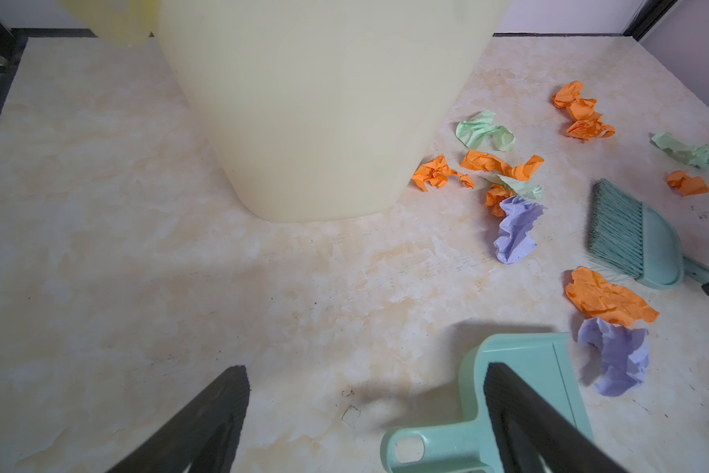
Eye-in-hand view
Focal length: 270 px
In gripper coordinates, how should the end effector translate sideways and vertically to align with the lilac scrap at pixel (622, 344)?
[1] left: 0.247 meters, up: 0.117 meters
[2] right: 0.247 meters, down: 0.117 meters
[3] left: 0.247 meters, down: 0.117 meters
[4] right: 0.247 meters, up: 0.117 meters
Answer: [2]
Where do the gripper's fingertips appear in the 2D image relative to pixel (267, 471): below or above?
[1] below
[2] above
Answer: [2]
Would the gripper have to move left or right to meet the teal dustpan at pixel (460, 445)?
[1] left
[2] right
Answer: [2]
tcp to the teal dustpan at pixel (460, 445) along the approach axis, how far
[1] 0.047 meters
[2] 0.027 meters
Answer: [1]
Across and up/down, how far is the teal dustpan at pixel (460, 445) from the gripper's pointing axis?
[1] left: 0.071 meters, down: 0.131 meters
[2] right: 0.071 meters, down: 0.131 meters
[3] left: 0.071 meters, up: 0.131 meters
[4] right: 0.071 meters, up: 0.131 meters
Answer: [2]
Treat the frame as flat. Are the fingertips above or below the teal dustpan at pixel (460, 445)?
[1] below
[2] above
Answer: [2]
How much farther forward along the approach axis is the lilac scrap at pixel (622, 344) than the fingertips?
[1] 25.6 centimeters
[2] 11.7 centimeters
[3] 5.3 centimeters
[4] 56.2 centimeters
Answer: [2]
